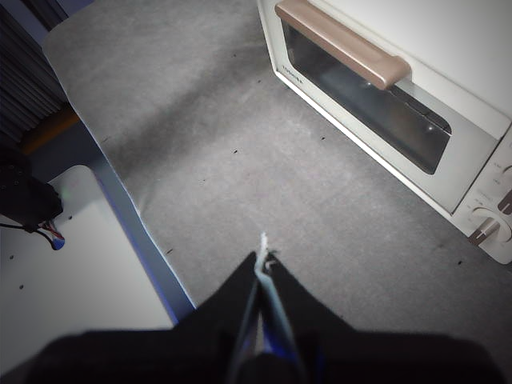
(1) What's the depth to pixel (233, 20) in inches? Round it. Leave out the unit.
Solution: 24
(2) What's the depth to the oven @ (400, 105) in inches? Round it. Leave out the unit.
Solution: 13
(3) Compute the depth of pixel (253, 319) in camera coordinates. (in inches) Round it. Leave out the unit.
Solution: 4
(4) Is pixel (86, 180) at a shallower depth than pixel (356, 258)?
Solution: no
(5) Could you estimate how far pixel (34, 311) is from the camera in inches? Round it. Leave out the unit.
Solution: 17
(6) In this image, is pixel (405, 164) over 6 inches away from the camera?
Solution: yes
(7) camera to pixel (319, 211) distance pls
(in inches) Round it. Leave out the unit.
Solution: 17
